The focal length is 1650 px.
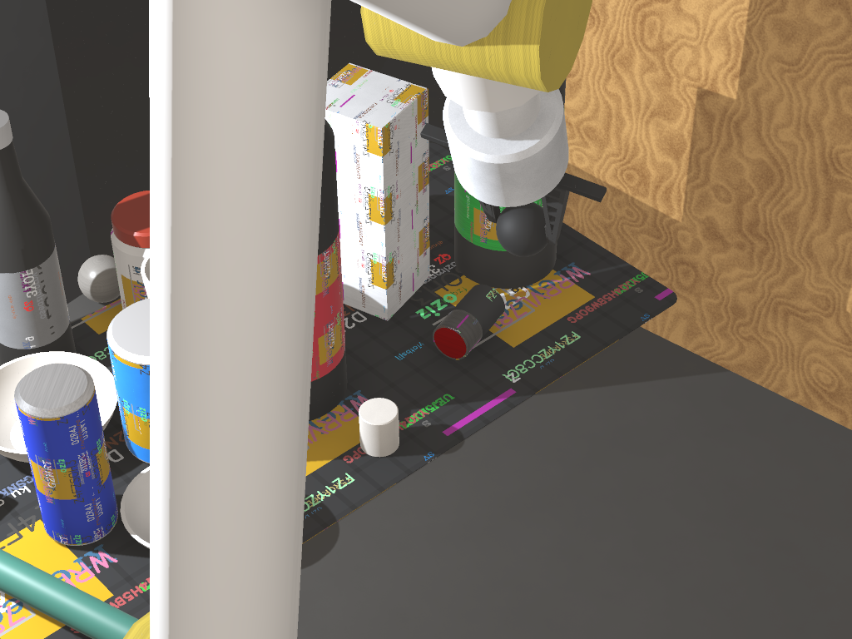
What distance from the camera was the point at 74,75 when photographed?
3.072 m

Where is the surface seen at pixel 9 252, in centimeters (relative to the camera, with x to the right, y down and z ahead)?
(-30.6, -4.9, 121.5)

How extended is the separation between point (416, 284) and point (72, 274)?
25.92 inches

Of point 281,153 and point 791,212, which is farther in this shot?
point 791,212

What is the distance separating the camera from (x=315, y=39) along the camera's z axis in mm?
664

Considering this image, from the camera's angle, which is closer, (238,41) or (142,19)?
(238,41)

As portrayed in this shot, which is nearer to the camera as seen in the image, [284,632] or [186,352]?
[186,352]

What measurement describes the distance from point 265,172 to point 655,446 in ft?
2.096

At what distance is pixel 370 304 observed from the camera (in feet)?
4.456

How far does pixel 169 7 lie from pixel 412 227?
2.289 ft

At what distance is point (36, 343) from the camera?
4.179 ft

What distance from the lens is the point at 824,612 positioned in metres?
1.124

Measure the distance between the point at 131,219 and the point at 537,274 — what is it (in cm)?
34.2

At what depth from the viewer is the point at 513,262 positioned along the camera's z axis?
137.3 centimetres

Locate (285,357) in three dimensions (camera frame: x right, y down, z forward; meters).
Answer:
(-0.062, 0.017, 0.727)

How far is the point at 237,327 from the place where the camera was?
70.6 centimetres

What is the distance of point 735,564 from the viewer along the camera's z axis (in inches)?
45.58
